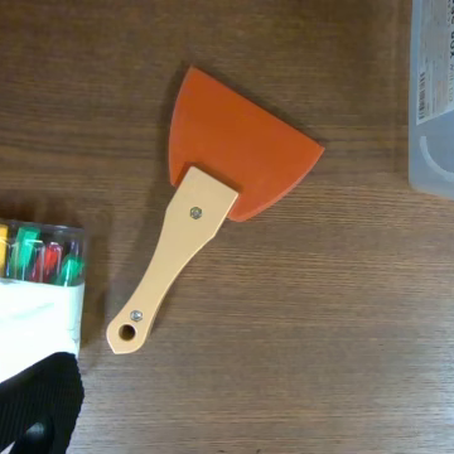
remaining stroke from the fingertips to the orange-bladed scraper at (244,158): 17.9 cm.
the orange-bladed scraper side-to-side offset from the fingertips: 2.0 cm left.
